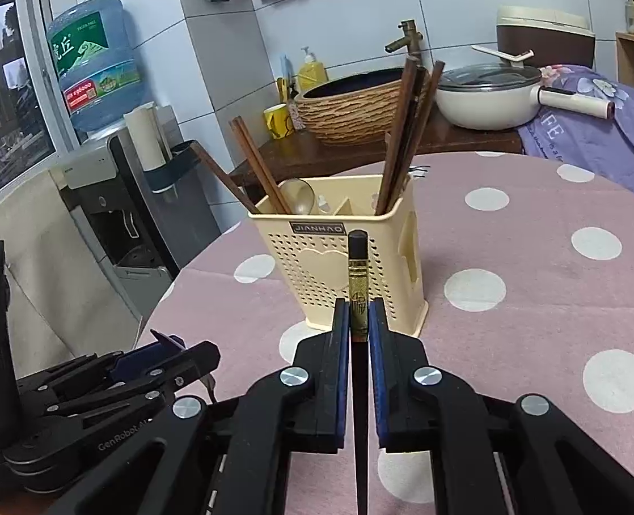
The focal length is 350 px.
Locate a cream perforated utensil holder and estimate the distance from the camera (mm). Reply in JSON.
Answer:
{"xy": [323, 266], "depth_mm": 320}

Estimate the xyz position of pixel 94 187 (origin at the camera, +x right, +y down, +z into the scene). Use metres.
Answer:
(-0.677, -0.186, 0.884)

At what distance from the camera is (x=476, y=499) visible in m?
0.04

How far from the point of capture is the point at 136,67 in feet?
2.83

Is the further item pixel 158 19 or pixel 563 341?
pixel 158 19

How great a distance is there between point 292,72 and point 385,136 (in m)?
0.58

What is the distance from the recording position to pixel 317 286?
353 mm

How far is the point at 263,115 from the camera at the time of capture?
1.15 m

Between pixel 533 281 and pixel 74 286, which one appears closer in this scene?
pixel 533 281

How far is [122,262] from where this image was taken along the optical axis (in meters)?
1.09

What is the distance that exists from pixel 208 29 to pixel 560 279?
108.6 centimetres

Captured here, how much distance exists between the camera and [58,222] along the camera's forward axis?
0.92 metres

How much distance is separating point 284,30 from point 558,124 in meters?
0.99

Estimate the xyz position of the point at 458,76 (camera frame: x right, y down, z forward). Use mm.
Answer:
(336, -433, 709)

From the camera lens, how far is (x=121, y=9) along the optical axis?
73.4 cm

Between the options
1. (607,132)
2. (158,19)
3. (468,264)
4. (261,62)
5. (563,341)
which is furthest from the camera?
(261,62)

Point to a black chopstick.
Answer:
(357,272)

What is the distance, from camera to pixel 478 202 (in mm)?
497

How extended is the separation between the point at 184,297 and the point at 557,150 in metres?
0.80
